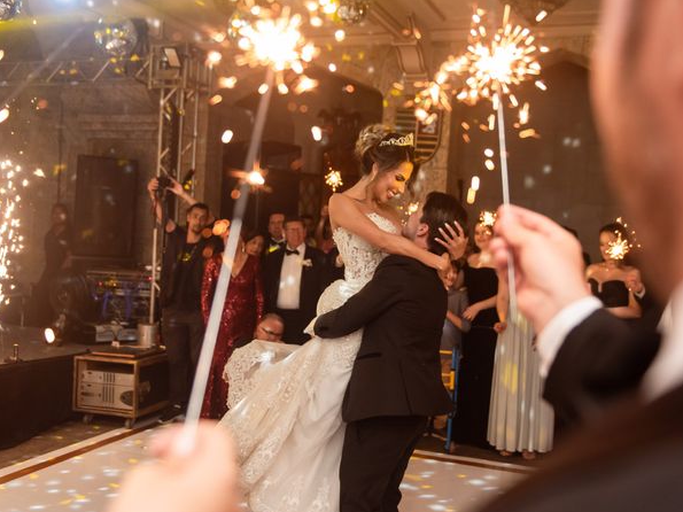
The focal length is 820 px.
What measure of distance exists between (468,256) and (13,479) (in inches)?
134

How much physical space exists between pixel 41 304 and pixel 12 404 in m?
4.71

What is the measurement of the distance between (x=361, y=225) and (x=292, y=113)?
8.84m

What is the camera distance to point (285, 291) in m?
6.26

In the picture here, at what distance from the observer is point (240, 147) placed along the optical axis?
9638mm

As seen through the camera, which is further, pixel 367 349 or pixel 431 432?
pixel 431 432

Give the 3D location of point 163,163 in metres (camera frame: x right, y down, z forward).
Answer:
(-1.84, -0.96, 8.43)

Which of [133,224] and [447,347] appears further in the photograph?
[133,224]

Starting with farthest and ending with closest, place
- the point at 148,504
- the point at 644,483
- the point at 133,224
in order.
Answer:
the point at 133,224, the point at 148,504, the point at 644,483

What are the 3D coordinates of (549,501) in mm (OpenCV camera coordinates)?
(65, 77, 257)

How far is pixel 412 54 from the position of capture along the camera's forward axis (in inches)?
302

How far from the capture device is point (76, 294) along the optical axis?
796 cm

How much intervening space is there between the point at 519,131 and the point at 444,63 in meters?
1.44

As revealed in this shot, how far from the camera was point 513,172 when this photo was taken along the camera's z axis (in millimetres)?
8949

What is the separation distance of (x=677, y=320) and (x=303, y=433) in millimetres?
3040

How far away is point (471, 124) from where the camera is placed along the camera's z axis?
28.5 ft

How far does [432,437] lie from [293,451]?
273cm

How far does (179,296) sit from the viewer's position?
605 centimetres

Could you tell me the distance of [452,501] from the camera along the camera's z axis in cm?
432

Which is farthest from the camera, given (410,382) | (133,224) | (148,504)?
(133,224)

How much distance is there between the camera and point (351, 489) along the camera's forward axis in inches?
114

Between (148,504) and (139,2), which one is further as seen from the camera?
(139,2)

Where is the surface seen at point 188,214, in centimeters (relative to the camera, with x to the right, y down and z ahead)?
(-116, -32, 621)
